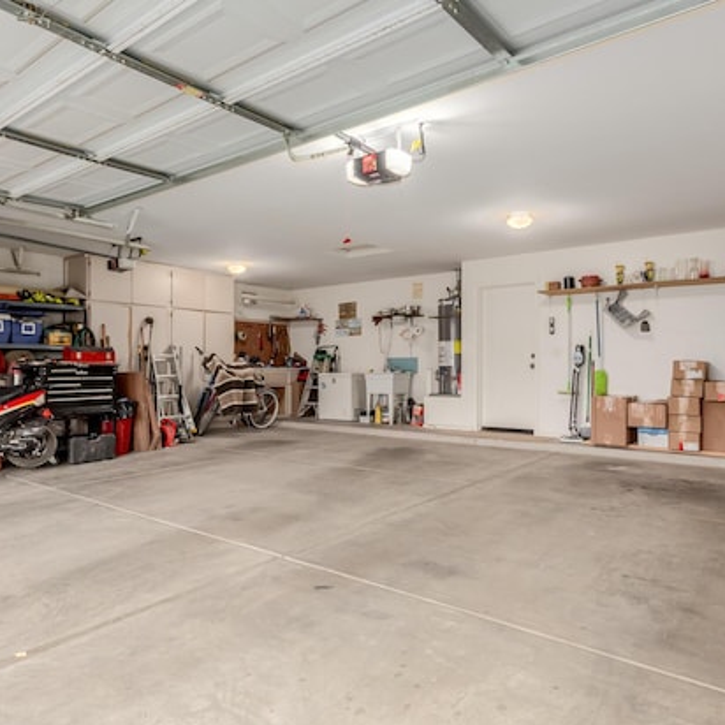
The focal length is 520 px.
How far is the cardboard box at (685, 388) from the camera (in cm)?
587.5
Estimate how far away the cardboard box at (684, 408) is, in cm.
585.2
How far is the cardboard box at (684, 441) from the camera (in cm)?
585.5
